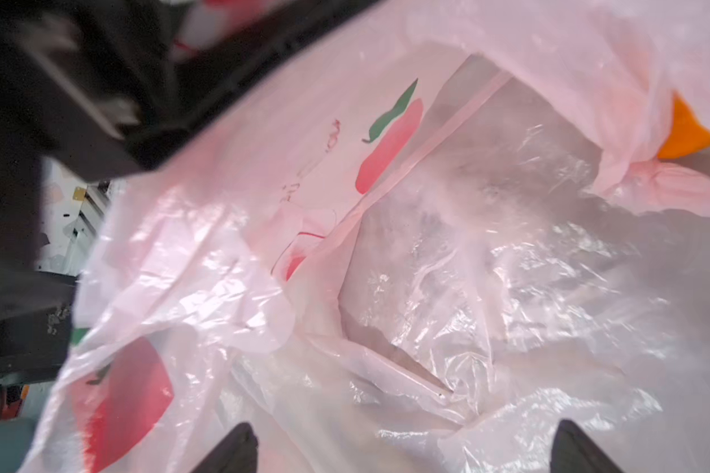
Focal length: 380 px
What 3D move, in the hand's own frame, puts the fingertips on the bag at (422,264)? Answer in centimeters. right: 1.5 cm, then down: 5.5 cm, then forward: 16.4 cm
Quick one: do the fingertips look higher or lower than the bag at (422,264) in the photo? lower
